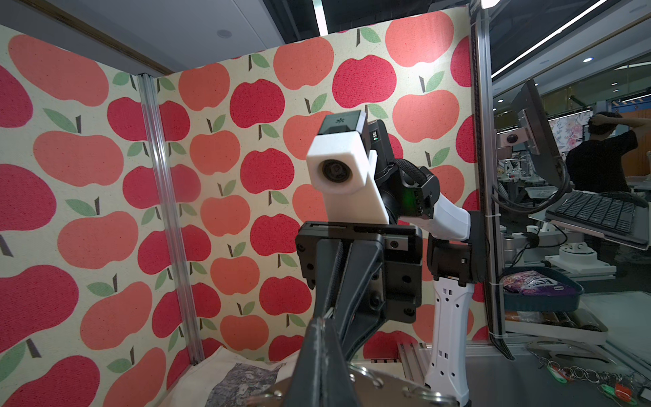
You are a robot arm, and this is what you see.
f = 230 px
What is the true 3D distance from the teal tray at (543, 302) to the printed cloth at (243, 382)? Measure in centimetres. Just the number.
88.7

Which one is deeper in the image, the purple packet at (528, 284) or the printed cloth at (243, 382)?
purple packet

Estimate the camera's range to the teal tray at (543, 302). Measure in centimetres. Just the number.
68.1

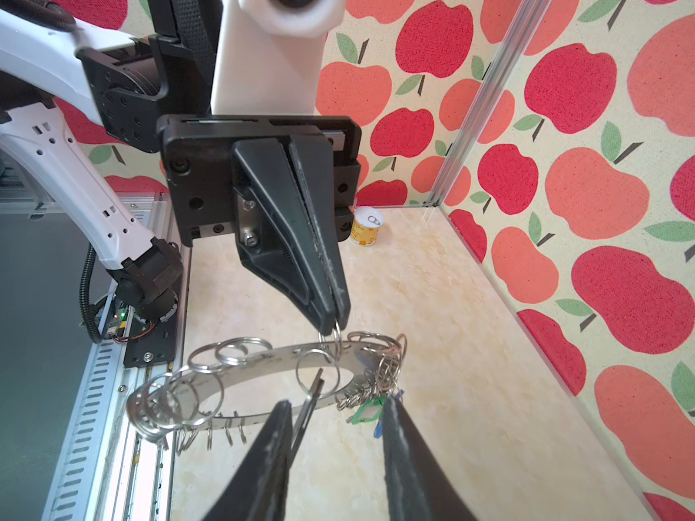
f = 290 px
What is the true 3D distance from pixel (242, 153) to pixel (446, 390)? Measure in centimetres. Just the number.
55.8

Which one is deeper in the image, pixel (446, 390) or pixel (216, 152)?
pixel (446, 390)

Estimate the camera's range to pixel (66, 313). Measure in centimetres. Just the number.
47.8

